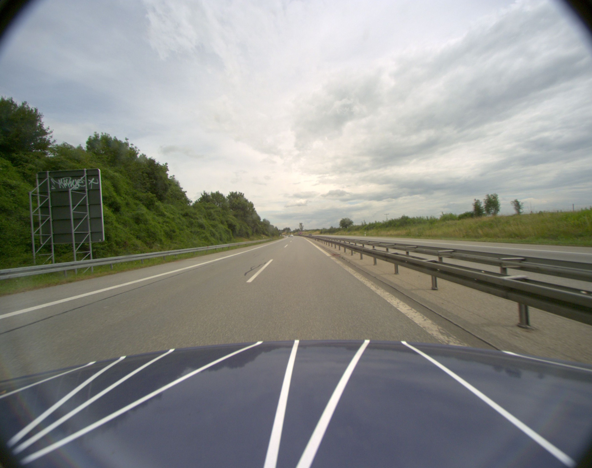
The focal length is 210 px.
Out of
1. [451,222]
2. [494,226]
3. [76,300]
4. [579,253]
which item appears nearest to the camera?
[76,300]

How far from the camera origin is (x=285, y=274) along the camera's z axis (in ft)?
27.7

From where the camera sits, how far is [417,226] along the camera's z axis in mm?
37833

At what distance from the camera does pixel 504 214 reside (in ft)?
84.5

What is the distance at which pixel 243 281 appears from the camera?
751cm

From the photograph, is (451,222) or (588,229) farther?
(451,222)

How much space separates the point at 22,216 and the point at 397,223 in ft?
167

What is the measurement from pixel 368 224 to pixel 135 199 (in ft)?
189

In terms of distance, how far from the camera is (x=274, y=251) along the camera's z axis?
20.6m

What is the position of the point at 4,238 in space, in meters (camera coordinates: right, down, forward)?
(-13.82, 0.11, 9.81)

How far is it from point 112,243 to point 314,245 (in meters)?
18.1

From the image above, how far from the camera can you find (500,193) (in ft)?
92.1

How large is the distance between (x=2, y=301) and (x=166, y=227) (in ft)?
55.1

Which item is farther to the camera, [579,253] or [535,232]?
[535,232]

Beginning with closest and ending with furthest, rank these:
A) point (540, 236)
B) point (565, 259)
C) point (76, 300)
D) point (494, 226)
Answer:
point (76, 300)
point (565, 259)
point (540, 236)
point (494, 226)

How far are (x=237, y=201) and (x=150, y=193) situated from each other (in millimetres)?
30740

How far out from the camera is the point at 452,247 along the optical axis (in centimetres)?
1543

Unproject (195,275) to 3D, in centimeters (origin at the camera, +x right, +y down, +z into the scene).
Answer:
(-442, 172, 906)

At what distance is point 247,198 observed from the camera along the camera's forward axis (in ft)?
204

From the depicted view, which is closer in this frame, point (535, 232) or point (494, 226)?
point (535, 232)

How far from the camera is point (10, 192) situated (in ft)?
35.9

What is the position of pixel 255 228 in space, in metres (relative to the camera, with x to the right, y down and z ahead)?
(-13.53, -2.42, 66.54)

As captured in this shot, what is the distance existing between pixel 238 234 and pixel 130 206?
29.4 meters
